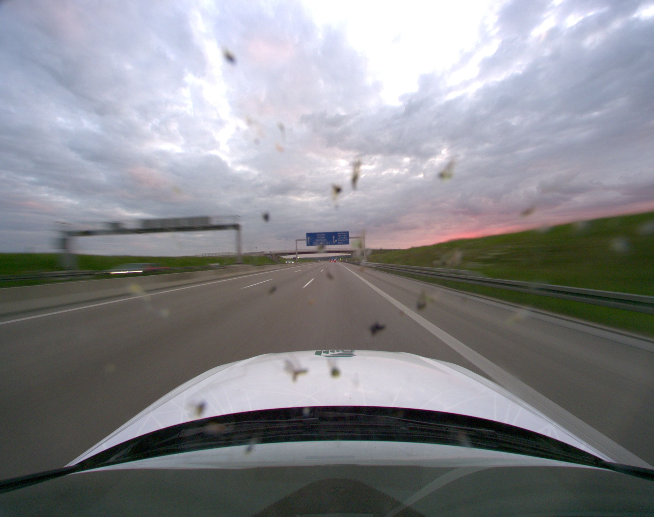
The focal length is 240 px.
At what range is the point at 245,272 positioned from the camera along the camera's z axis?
27724 mm

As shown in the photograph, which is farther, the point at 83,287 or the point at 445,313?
the point at 83,287

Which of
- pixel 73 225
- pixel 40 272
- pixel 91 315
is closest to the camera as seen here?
pixel 91 315

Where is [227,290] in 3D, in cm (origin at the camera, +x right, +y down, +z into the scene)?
(-549, 174, 1286)

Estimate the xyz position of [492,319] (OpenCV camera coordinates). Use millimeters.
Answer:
(3886, 1493, 5908)

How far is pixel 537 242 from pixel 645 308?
1133cm

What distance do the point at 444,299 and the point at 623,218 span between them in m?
9.73

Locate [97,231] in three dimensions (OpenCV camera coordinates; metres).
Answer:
(-27.78, -3.00, 28.99)

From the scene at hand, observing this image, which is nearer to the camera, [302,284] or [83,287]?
[83,287]

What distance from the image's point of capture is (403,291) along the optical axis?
1124 cm

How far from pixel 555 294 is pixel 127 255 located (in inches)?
2262

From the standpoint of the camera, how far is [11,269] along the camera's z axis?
25.1 metres

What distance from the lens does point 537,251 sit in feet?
42.3

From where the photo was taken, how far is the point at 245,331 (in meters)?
5.39

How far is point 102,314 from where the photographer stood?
7480 mm

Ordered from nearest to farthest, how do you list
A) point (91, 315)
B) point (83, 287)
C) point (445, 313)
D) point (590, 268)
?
point (445, 313) < point (91, 315) < point (590, 268) < point (83, 287)

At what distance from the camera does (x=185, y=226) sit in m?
28.7

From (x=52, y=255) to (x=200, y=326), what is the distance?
4074 centimetres

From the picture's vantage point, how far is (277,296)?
10.5 meters

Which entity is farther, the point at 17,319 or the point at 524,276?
the point at 524,276

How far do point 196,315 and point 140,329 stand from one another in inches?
60.9

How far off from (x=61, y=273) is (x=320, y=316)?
3720cm

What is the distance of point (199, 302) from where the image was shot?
30.8 ft
